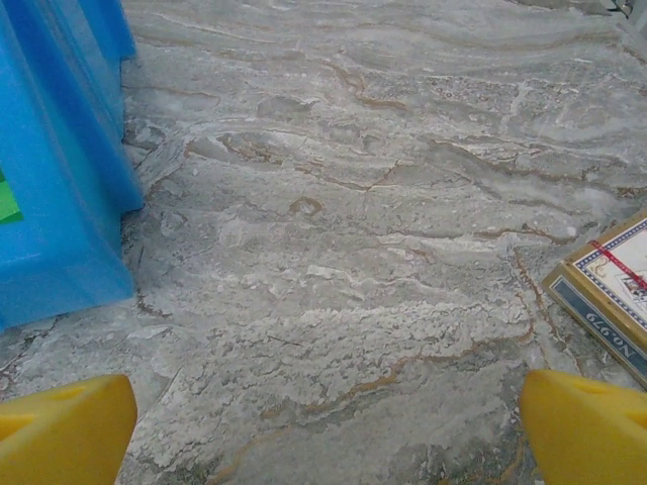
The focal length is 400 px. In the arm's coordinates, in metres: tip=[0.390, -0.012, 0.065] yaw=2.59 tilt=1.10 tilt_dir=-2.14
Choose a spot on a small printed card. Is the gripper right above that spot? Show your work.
Small printed card: pixel (607, 288)
Going straight down, the gripper lands at: (327, 437)
Gap right in the image ≈ 0.103 m
Gap up in the image ≈ 0.044 m
Image right, in the arm's axes = (cos(yaw), sin(yaw)) = (cos(2.59), sin(2.59)) = (-0.852, 0.524)
Image up, in the arm's axes = (-sin(yaw), cos(yaw)) = (-0.524, -0.852)
Move = gap right · image right + gap up · image up = 0.103 · (-0.852, 0.524) + 0.044 · (-0.524, -0.852) = (-0.111, 0.016) m
Goal = tip + move = (0.390, -0.012) + (-0.111, 0.016) = (0.279, 0.004) m
Distance to move = √((-0.111)² + 0.016²) = 0.112 m
Lined up (within 0.02 m)? 0.112 ≥ 0.02, so no
